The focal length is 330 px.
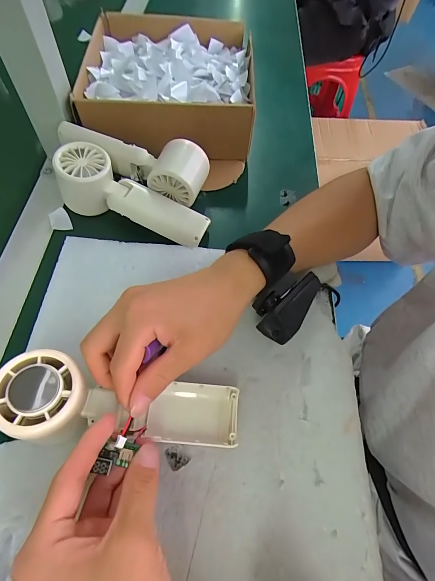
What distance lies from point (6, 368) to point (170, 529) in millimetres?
157

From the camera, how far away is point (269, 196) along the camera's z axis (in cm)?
40.7

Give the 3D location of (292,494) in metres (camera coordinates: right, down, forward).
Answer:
(0.055, 0.149, 0.238)

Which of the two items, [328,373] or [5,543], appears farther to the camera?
[328,373]

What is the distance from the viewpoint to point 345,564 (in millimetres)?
220

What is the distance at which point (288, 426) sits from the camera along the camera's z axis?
26.0 cm

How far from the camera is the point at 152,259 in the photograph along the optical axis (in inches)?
12.85

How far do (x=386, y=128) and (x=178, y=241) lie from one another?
4.090ft

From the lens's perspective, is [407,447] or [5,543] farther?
[407,447]

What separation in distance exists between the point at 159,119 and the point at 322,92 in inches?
60.85

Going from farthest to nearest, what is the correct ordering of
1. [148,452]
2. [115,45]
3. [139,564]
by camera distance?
[115,45], [148,452], [139,564]

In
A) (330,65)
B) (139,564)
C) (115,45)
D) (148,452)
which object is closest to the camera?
(139,564)

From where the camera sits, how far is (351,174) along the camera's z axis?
1.104 feet

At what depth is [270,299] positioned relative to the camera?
0.903 ft

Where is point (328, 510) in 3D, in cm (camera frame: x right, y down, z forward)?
(8.0, 15.9, 23.4)

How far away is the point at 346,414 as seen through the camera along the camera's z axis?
0.27 meters

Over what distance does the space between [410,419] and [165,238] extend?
0.27m

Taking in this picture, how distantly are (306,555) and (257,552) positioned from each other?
34 mm

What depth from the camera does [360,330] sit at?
0.50 metres

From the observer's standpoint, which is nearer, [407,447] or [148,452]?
[148,452]

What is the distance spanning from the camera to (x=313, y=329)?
0.994ft

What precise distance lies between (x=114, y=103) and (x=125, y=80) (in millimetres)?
61

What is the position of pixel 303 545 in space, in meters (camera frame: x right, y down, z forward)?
(0.059, 0.176, 0.224)
